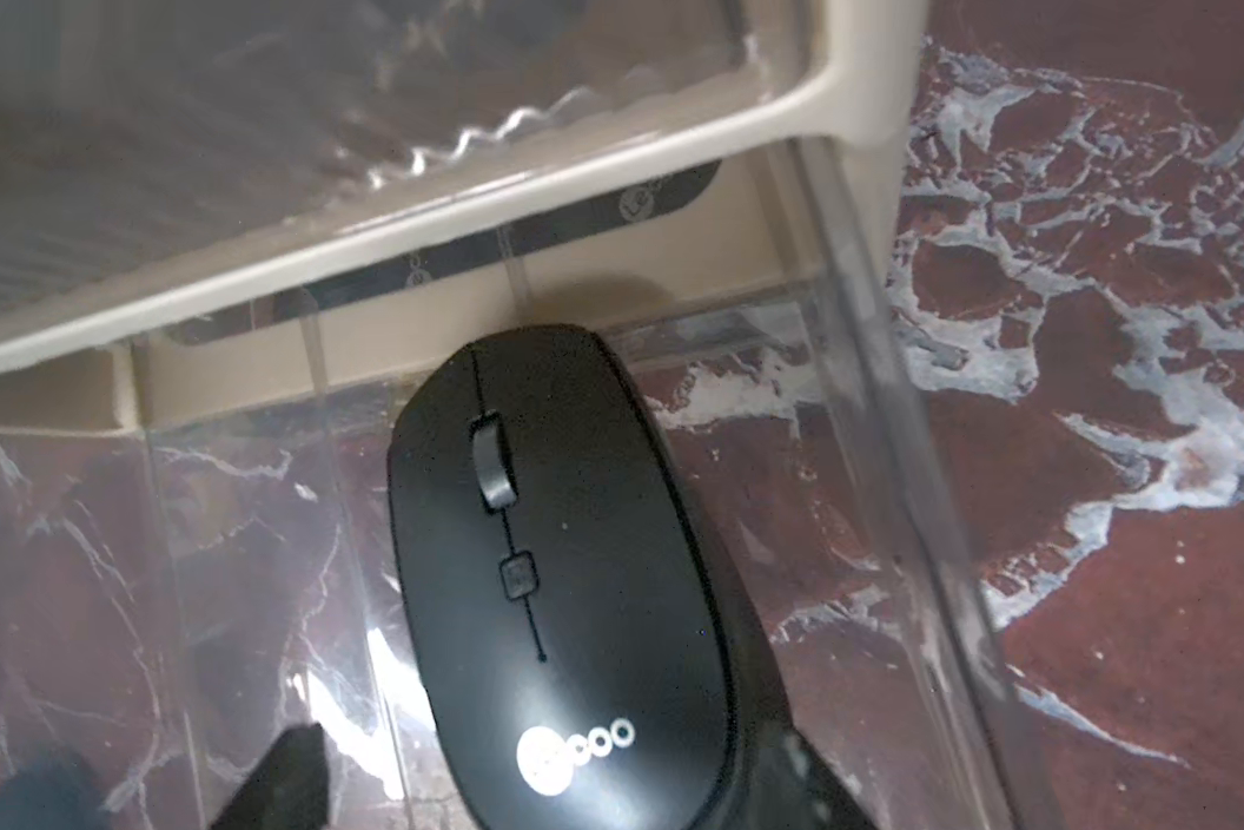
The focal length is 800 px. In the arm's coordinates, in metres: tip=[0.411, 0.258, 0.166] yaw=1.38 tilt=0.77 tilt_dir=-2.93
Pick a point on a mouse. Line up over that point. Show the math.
Mouse: at (588, 636)
Where the gripper would land: (607, 708)
Error right in the image ~ -0.003 m
Error up in the image ~ 0.010 m
Image right, in the arm's axes = (cos(yaw), sin(yaw)) = (cos(1.38), sin(1.38)) = (0.190, 0.982)
Image up, in the arm's axes = (-sin(yaw), cos(yaw)) = (-0.982, 0.190)
Move = error right * image right + error up * image up = -0.003 * (0.190, 0.982) + 0.010 * (-0.982, 0.190) = (-0.010, -0.001) m
Goal = tip + move = (0.411, 0.258) + (-0.010, -0.001) = (0.401, 0.257) m
Distance to move = sqrt((-0.010)**2 + (-0.001)**2) = 0.010 m
Already lined up (within 0.02 m)? 0.010 < 0.02, so yes
